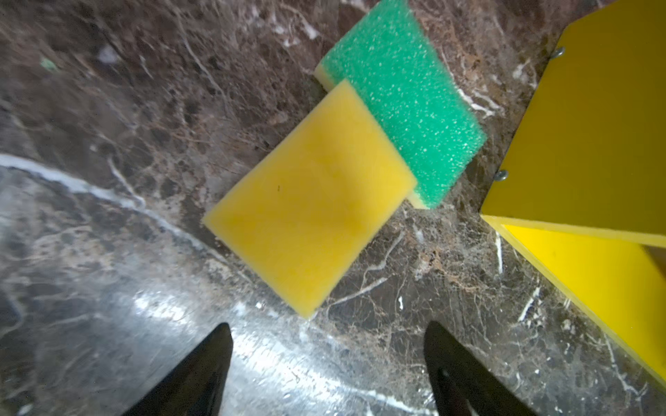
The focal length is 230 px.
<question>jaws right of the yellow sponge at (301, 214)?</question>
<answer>yes</answer>
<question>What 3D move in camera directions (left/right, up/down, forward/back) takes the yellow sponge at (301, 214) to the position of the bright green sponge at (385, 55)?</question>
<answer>right: 4.8 centimeters, then up: 8.9 centimeters, then forward: 2.3 centimeters</answer>
